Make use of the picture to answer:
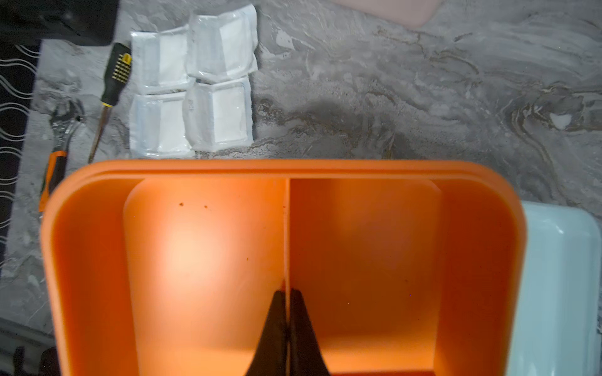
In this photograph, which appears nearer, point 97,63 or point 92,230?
point 92,230

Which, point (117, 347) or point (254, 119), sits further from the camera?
point (254, 119)

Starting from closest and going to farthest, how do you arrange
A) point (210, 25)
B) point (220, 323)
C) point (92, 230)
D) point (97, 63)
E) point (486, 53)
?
1. point (92, 230)
2. point (220, 323)
3. point (486, 53)
4. point (210, 25)
5. point (97, 63)

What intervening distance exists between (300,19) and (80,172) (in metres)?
0.34

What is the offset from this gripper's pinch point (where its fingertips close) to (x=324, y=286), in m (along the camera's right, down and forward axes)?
(0.017, 0.000, 0.018)

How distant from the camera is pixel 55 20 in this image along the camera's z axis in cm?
31.5

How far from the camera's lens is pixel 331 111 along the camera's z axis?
0.29m

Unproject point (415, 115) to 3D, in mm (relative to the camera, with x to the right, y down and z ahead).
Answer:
(164, -84, 278)

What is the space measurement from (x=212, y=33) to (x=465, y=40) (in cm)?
35.6

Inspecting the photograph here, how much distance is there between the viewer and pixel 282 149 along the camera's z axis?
0.30 metres

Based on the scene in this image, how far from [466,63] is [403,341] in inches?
12.65

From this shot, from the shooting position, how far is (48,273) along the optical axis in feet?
0.26

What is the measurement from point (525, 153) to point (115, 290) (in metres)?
0.41

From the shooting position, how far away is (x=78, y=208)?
0.08m

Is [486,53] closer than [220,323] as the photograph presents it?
No

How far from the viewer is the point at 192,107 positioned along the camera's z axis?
0.32 m

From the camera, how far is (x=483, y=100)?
26.6 centimetres

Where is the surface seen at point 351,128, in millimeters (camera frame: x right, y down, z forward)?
(82, -71, 289)

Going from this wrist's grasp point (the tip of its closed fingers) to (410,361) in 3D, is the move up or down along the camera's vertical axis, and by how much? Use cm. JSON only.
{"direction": "down", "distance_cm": 4.3}

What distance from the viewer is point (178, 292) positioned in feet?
0.36

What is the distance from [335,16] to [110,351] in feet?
1.29

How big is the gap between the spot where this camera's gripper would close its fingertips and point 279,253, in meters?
0.02

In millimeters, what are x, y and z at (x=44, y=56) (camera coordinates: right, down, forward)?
(-453, -218, 385)

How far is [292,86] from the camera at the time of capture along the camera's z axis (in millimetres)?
306

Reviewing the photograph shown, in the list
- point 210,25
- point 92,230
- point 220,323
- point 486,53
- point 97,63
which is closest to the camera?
point 92,230

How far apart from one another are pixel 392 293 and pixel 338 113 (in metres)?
0.23

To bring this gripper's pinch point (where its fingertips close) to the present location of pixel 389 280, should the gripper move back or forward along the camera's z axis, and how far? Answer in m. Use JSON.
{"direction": "forward", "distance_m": 0.018}
